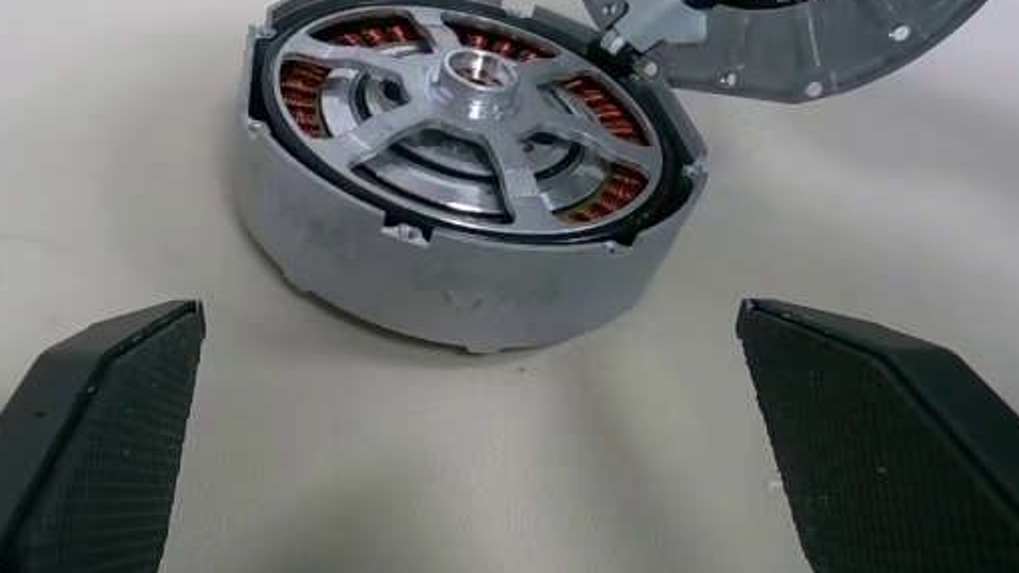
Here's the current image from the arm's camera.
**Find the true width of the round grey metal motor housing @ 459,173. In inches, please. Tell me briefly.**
Approximately 3.3 in.

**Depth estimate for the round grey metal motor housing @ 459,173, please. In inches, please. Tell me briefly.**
Estimated at 5.8 in.

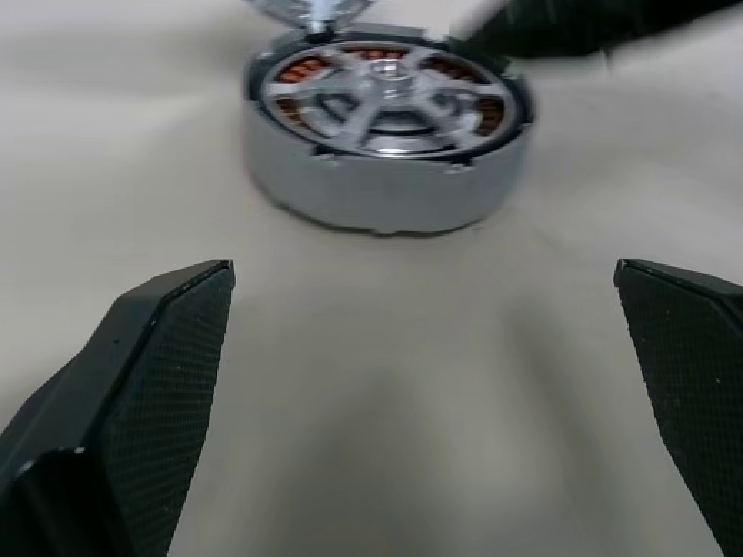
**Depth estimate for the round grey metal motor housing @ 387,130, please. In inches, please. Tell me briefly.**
Estimated at 6.7 in.

